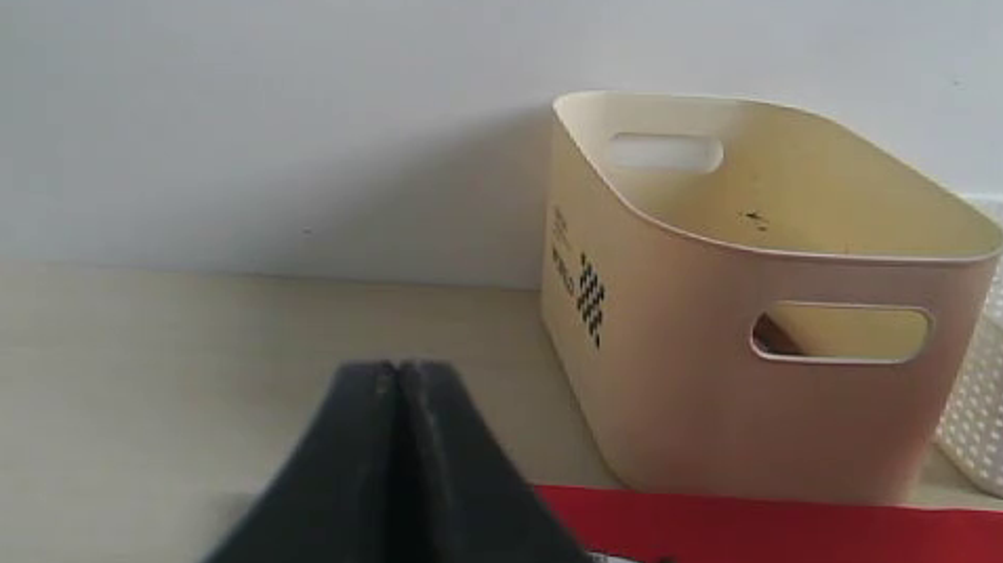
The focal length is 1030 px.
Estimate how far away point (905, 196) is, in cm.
54.1
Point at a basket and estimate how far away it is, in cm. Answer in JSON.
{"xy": [762, 293], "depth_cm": 43.2}
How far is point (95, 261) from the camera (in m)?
0.668
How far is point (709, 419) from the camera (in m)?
0.461
